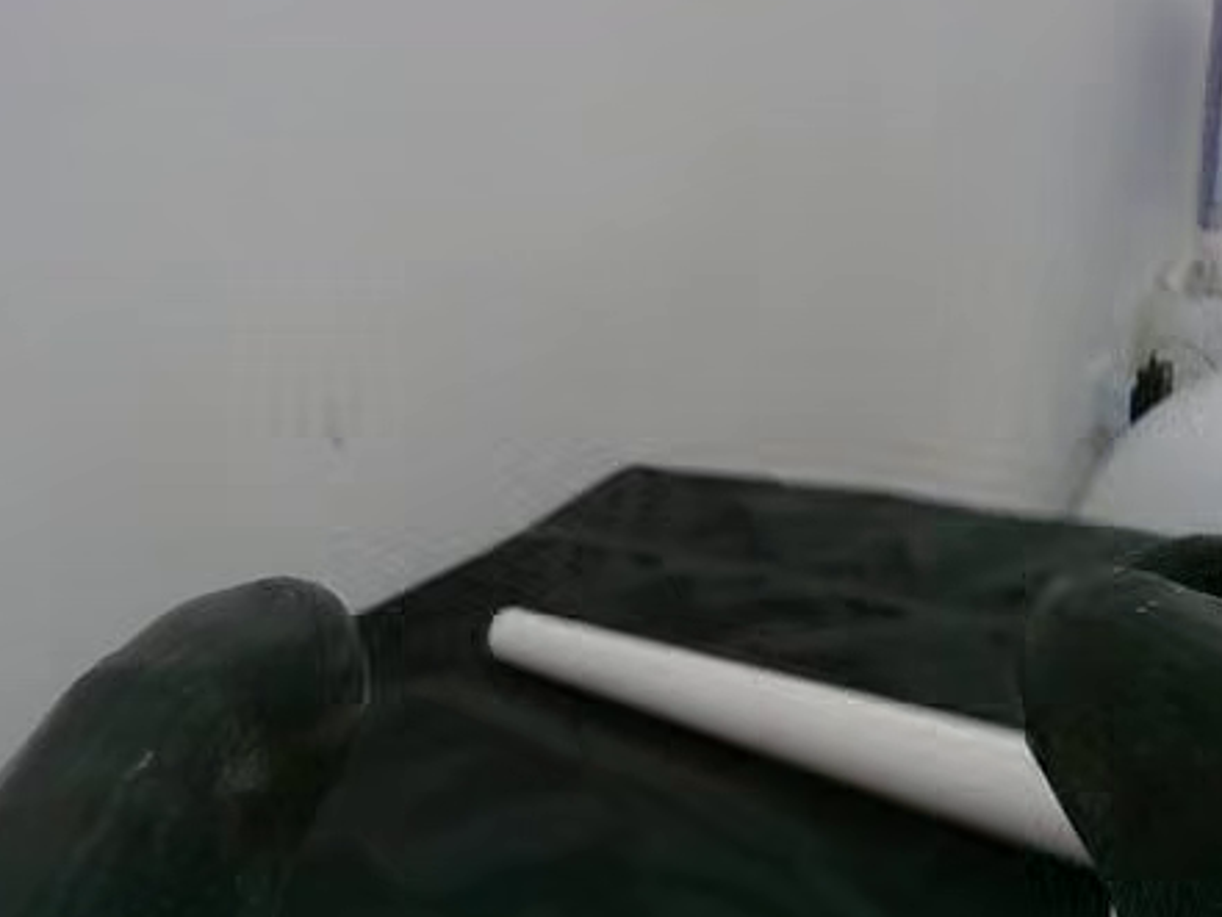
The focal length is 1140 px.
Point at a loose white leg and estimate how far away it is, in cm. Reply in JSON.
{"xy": [774, 713], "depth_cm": 48.2}
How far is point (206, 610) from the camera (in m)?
0.09
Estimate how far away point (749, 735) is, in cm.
49.4
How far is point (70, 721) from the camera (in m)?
0.07
